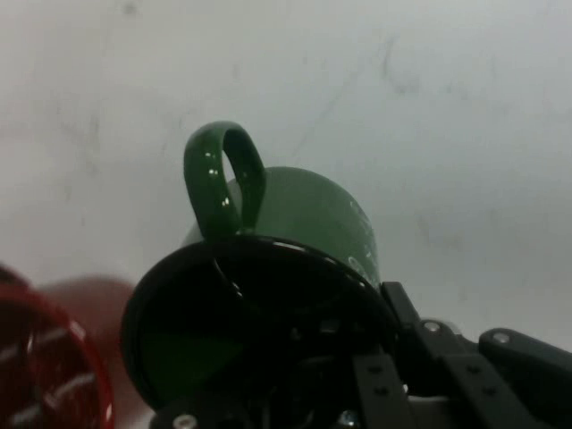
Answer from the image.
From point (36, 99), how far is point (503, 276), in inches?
10.9 inches
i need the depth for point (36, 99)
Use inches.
12.4 inches
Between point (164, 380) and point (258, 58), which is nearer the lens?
point (164, 380)
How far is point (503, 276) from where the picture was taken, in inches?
11.2 inches
